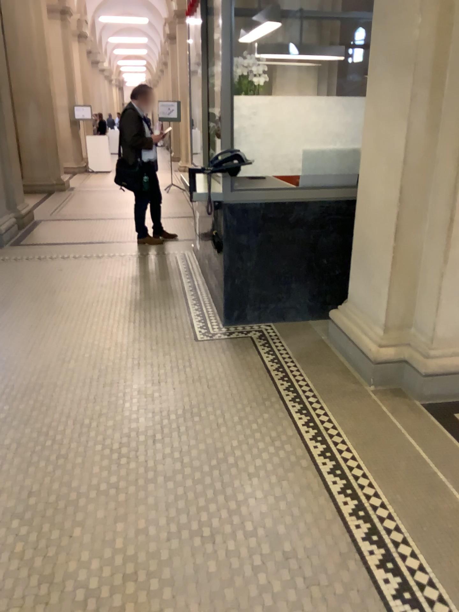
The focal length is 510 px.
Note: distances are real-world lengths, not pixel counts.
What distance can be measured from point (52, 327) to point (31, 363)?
0.59 m

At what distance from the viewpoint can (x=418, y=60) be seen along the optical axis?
8.18 ft

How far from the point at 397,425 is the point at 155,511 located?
1271mm

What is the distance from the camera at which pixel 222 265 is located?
143 inches

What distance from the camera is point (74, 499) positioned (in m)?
2.04

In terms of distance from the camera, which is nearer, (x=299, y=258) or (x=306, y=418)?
(x=306, y=418)

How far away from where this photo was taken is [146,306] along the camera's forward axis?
13.6 ft

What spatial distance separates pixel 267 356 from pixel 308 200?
114 centimetres

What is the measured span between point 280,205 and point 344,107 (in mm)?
780

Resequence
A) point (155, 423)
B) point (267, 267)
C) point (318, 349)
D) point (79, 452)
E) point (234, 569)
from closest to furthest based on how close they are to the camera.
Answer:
point (234, 569), point (79, 452), point (155, 423), point (318, 349), point (267, 267)

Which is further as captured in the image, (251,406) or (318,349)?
(318,349)

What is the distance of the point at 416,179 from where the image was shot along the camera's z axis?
2646mm

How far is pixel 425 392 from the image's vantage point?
2725mm

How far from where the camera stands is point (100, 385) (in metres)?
2.93

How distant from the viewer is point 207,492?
209 centimetres

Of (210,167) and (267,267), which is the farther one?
(267,267)

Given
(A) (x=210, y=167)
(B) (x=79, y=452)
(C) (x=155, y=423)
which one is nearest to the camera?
(B) (x=79, y=452)

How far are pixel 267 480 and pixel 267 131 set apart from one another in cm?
228

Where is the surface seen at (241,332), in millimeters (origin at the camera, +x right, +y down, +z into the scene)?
(80, 204, 3672)

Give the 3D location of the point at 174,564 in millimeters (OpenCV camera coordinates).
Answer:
(-193, 899, 1748)

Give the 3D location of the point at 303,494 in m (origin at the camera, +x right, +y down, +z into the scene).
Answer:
(0.30, 0.78, 2.07)

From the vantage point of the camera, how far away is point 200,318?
389 centimetres

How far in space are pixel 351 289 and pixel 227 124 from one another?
4.50 ft
